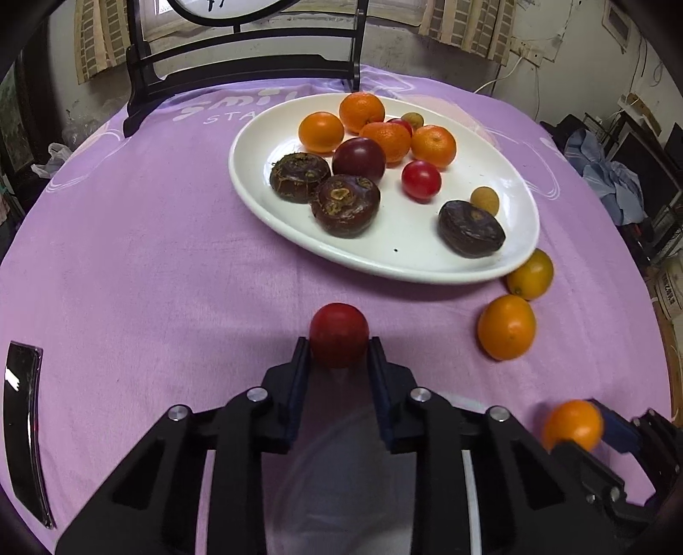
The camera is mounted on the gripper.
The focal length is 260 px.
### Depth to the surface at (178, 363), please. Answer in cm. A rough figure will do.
Approximately 12 centimeters.

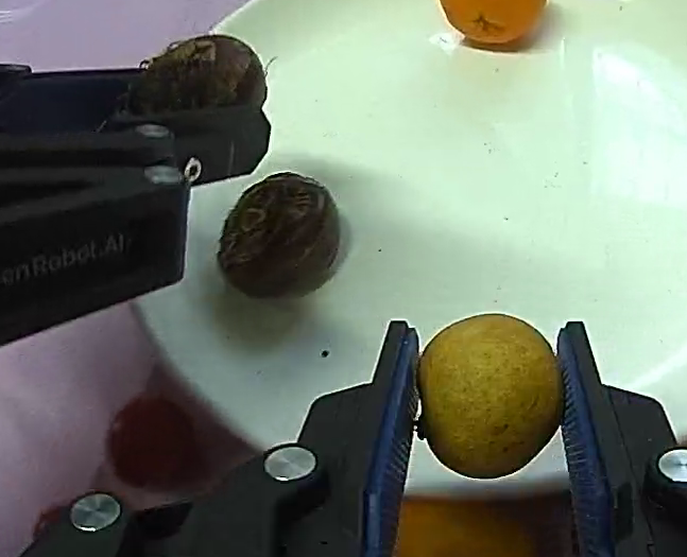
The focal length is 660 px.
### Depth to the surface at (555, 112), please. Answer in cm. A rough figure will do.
Approximately 23 centimeters.

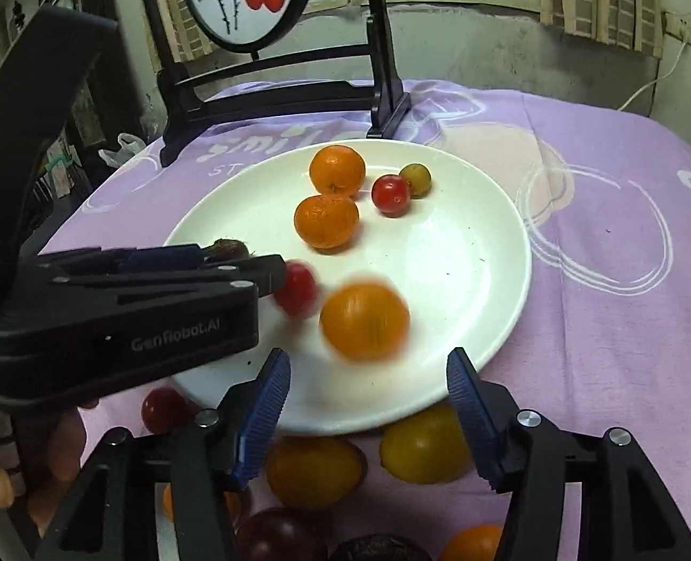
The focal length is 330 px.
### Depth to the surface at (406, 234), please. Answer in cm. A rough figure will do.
Approximately 23 centimeters.

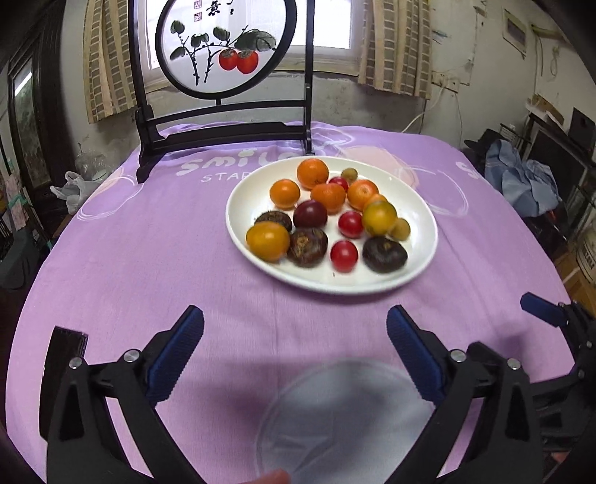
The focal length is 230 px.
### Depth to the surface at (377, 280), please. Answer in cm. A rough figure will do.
Approximately 21 centimeters.

